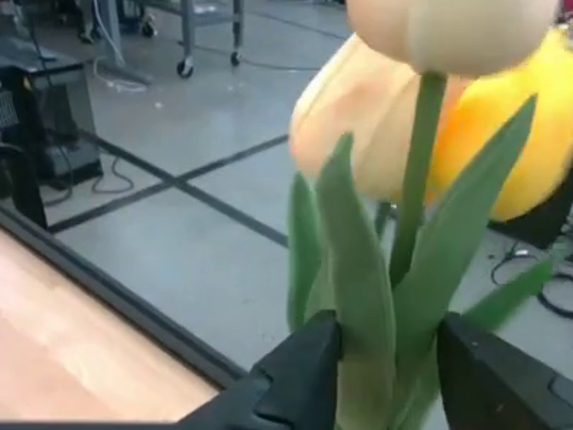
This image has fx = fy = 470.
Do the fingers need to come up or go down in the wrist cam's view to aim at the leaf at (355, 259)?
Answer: up
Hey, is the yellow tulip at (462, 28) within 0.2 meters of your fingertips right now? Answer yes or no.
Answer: yes
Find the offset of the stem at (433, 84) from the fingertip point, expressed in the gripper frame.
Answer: 0.006 meters to the right, 0.053 meters up, 0.001 meters forward
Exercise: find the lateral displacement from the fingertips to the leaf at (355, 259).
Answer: 0.009 meters to the left
